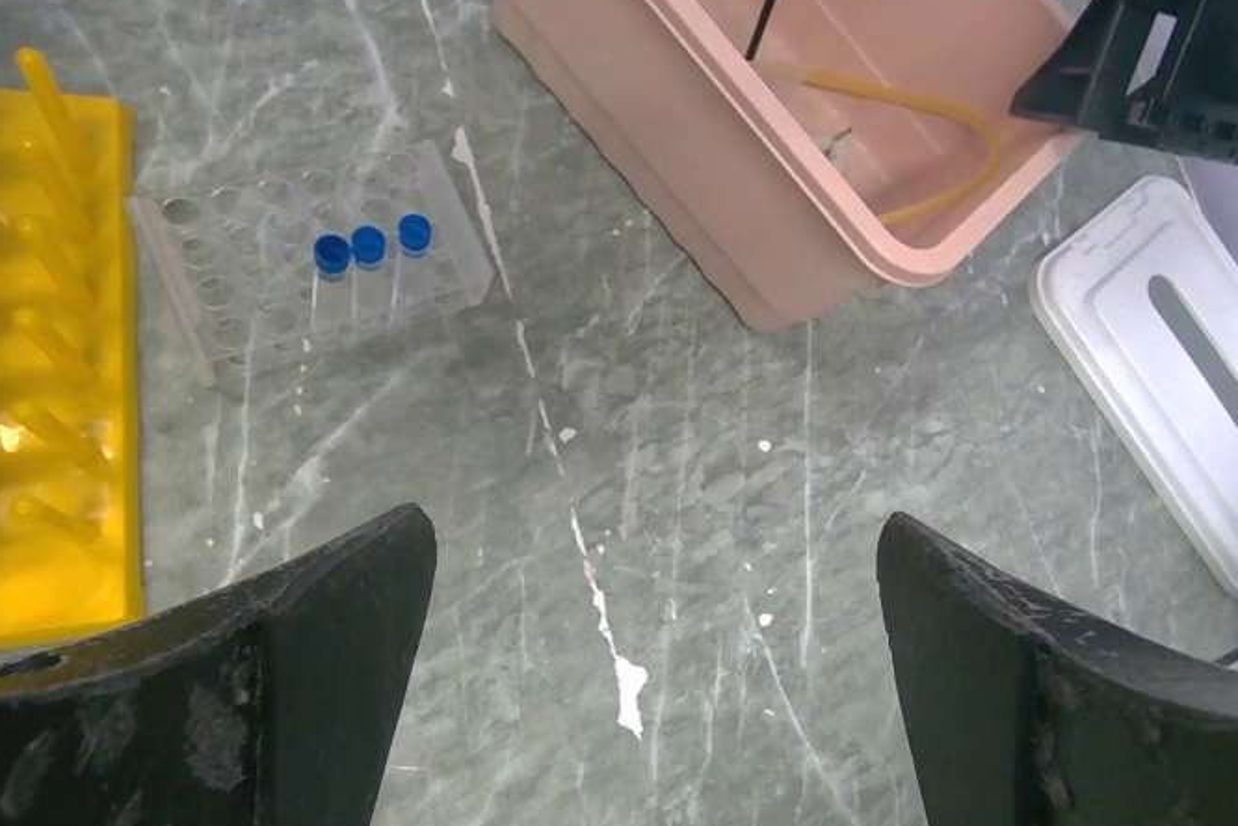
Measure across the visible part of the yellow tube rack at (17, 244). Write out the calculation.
Actual size ≈ 21.6 cm
Edge pixels: (21, 51), (21, 646)
Size in the image = 646 - 51 = 595 px
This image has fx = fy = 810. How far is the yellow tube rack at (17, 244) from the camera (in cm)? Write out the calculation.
Distance from the camera = focal length · actual size / size in the image = 810 · 21.6 / 595 = 29.4 cm
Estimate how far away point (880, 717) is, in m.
0.435
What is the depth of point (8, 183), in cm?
32.9
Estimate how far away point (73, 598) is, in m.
0.301
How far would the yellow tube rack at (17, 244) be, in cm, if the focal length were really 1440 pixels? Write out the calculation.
Distance from the camera = focal length · actual size / size in the image = 1440 · 21.6 / 595 = 52.3 cm
